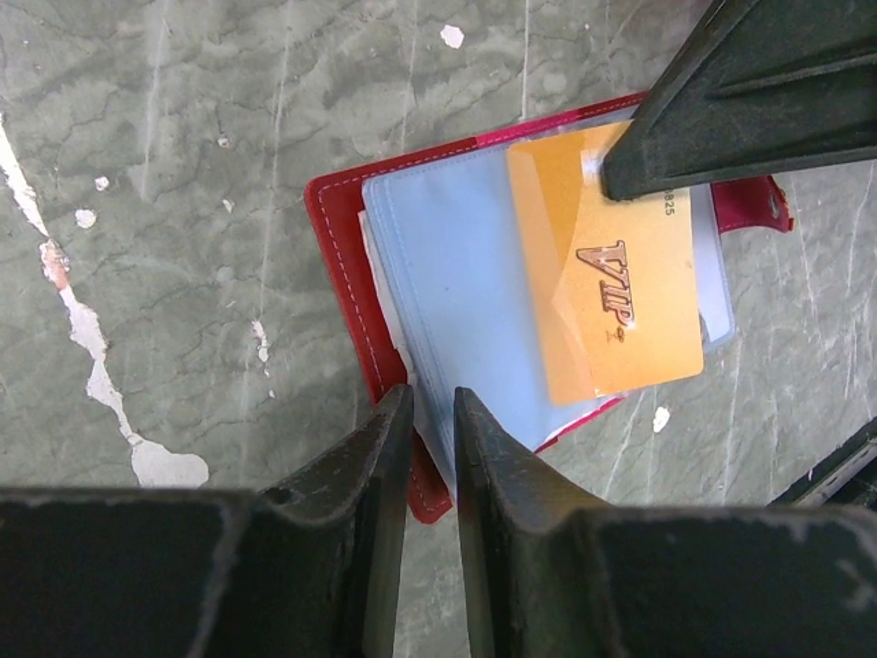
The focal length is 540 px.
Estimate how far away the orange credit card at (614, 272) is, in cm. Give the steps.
Physical size ≈ 8.4 cm
Edge pixels: (589, 130), (636, 389)
Size in pixels = √((636 − 589)² + (389 − 130)²) = 263 px
Distance from the camera = focal length × physical size / size in pixels = 540 × 8.4 / 263 = 17.2 cm
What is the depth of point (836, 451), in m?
0.288
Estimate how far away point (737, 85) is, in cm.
14.1
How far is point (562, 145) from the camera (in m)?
0.160
